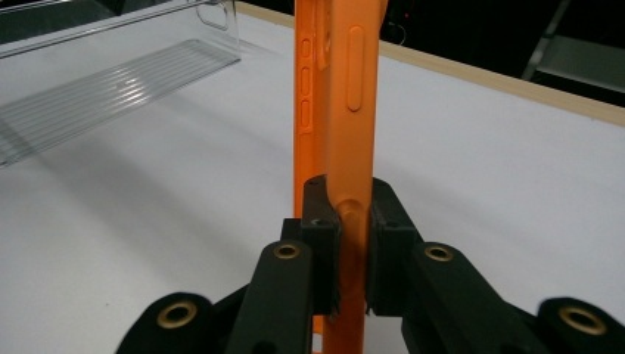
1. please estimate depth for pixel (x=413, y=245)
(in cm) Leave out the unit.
7.1
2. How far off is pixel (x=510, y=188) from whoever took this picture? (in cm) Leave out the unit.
23.1
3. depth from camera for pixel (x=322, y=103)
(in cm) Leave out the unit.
11.9
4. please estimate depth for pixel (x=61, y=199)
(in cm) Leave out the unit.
21.9
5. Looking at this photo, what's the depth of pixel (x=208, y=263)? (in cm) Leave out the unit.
18.5
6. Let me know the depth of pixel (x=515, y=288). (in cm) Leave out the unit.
17.5
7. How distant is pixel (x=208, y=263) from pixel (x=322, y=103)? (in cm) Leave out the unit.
12.0
